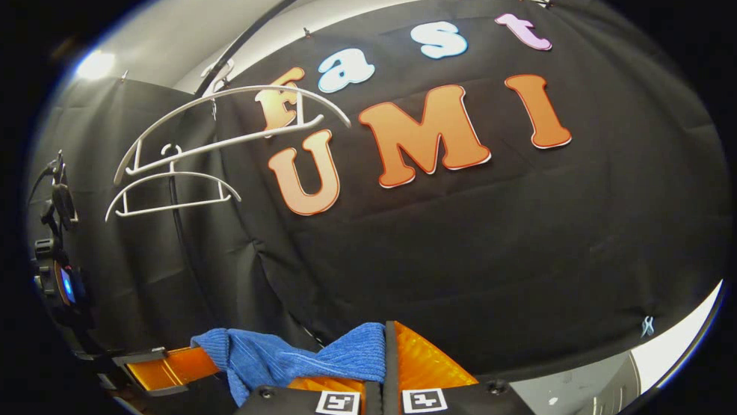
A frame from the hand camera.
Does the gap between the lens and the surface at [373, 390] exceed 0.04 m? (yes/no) Yes
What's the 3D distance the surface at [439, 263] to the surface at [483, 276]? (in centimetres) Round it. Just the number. 16
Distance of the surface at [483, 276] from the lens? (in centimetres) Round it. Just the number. 71
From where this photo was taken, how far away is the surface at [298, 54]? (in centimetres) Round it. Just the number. 88
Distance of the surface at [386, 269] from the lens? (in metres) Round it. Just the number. 0.81
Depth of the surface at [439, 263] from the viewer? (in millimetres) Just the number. 751
